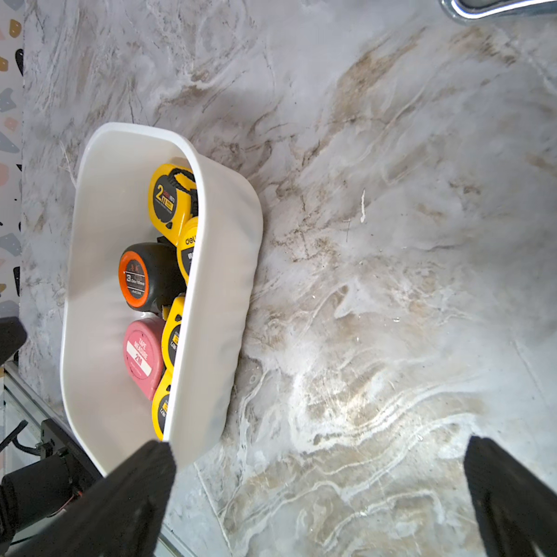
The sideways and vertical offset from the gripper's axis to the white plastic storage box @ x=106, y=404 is 19.7 cm left and 13.7 cm down.
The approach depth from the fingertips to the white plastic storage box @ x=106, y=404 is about 14.2 cm.
